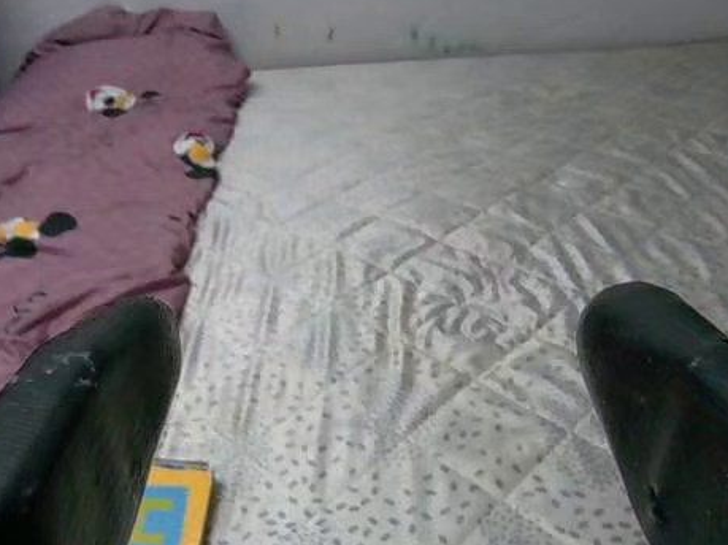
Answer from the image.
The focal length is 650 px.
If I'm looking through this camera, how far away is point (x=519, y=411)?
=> I'd estimate 567mm.
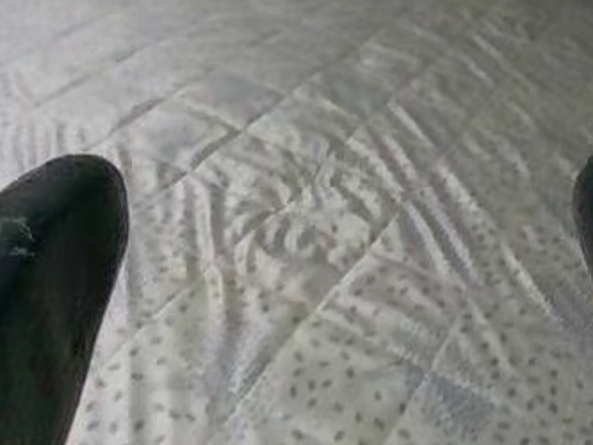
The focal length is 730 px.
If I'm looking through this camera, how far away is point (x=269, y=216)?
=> I'd estimate 656mm.
